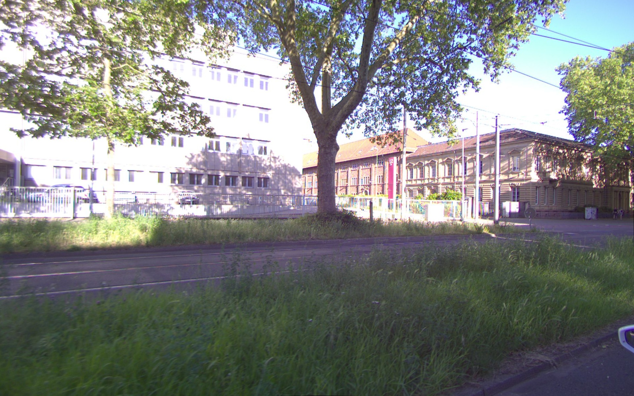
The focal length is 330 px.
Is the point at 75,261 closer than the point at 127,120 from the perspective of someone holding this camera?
Yes

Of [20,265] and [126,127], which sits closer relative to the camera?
[20,265]

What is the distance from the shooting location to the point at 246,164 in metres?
46.8

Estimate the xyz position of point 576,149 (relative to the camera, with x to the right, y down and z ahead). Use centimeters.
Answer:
(3978, -756, 5039)

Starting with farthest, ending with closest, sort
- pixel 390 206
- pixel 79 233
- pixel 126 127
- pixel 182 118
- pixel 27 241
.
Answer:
pixel 390 206 → pixel 182 118 → pixel 126 127 → pixel 79 233 → pixel 27 241

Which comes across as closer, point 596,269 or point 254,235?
point 596,269

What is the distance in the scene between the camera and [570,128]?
138 ft

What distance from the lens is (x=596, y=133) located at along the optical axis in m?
38.3

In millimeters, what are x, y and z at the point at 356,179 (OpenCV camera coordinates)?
(8708, -4883, 77172)

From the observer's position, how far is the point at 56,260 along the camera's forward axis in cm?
750

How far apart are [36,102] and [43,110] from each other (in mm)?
642

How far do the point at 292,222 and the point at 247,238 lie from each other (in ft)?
7.24

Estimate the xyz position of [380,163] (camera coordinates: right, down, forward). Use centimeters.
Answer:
(1316, -755, 6966)

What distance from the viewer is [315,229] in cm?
1275

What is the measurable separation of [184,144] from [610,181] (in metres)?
67.0

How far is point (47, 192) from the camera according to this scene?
25957 millimetres

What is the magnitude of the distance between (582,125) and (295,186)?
126ft

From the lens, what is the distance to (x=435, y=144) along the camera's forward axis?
6075 centimetres

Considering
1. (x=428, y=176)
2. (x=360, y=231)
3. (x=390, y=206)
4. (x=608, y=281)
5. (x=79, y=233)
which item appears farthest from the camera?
(x=428, y=176)

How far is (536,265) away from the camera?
582 centimetres

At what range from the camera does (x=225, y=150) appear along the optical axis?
149 feet

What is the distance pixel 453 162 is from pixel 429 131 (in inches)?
1452

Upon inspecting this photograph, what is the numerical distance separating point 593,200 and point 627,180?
13866 mm
